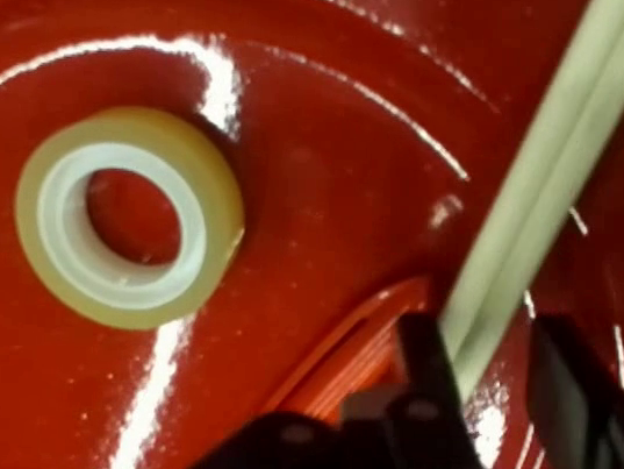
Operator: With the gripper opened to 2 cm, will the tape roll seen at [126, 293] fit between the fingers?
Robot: No
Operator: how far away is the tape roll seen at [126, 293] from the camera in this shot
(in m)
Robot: Approximately 0.181 m
